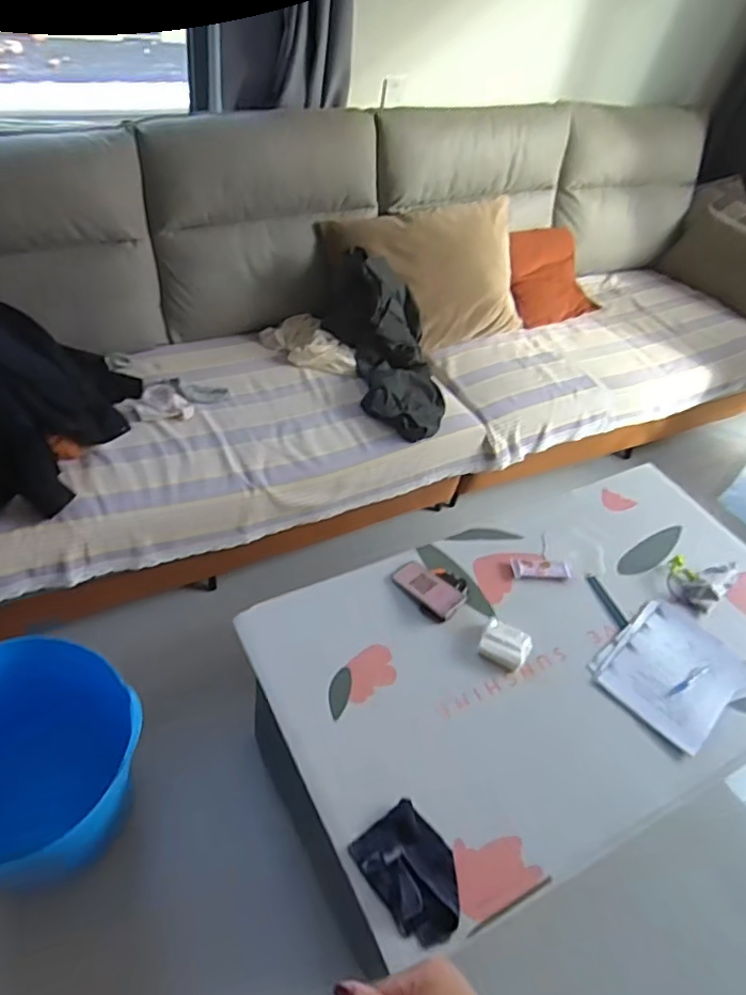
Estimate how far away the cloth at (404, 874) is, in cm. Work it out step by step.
Edge pixels: (378, 819), (453, 934)
Real span ~ 23.2 cm
Span in pixels = sqrt((453 - 378)**2 + (934 - 819)**2) = 137 px
Focal length ~ 610 px
Distance from the camera = focal length * real span / span in pixels = 610 * 23.2 / 137 = 103.3 cm
